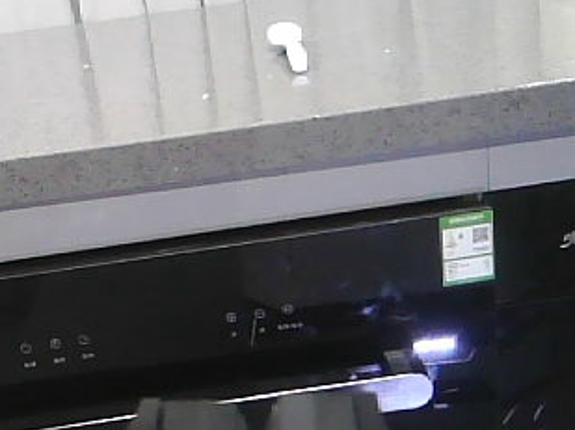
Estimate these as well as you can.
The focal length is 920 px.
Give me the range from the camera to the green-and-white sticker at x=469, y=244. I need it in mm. roughly 780 mm
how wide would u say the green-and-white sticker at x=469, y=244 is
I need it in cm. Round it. roughly 4 cm
